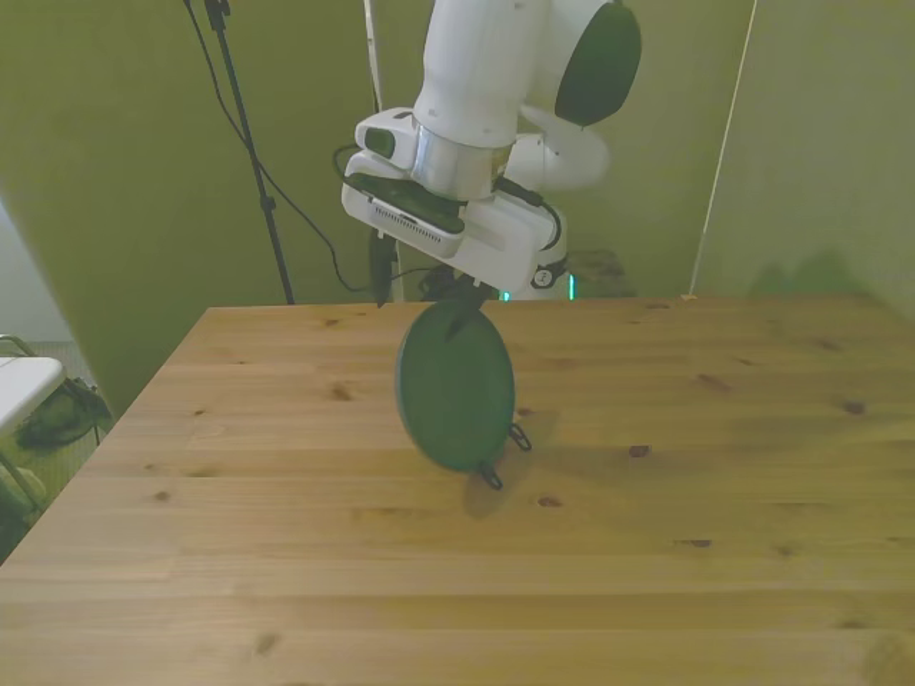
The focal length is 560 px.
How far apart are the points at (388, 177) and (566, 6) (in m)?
0.20
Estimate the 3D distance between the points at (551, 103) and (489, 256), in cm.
14.2
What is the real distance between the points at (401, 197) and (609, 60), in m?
0.21
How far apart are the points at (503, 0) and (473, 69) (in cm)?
4.6
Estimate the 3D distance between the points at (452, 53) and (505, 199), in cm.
12.6
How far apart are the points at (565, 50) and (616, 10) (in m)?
0.06
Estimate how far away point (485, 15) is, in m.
0.37
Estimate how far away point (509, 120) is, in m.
0.44
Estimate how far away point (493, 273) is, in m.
0.51
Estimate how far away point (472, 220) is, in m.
0.49
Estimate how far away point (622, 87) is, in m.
0.47
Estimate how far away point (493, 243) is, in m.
0.49
